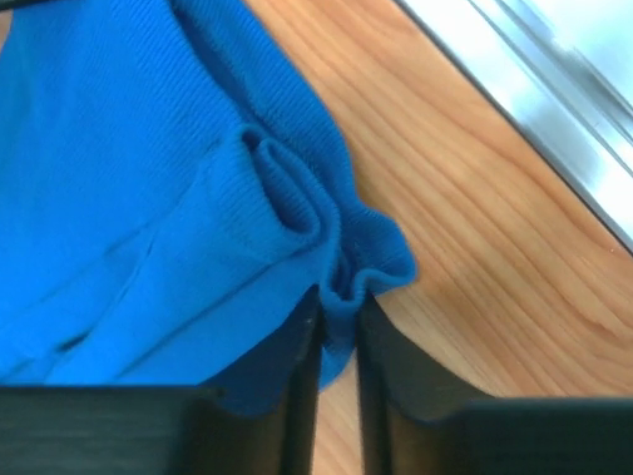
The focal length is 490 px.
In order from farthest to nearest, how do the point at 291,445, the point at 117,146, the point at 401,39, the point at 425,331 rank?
the point at 117,146
the point at 425,331
the point at 401,39
the point at 291,445

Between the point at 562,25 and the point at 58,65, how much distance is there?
154 mm

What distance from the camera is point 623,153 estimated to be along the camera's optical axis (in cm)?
10.2

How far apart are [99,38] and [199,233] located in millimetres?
69

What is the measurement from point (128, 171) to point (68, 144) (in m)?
0.030

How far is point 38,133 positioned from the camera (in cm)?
18.5

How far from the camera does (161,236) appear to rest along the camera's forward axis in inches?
6.31

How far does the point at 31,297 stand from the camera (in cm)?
22.1

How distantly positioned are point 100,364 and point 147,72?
0.395ft

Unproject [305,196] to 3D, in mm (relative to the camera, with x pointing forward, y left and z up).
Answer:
(135, 3, 11)

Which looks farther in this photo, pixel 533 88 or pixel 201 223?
pixel 201 223

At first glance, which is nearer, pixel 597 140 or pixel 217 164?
pixel 597 140

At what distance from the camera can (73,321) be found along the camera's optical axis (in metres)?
0.207

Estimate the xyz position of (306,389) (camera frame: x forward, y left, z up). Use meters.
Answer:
(0.090, 0.002, -0.028)

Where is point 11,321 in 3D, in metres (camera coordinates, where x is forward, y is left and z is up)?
(0.231, 0.141, -0.039)

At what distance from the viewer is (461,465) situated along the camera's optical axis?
3.7 centimetres

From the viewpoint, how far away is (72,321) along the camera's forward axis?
0.207 meters

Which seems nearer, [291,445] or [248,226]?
[291,445]

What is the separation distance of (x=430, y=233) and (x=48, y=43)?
140 mm

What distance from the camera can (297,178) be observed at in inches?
5.30

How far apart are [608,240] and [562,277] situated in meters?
0.014

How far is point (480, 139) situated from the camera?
117 mm

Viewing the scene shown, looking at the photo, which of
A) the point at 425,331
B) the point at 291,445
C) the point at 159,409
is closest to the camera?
the point at 159,409
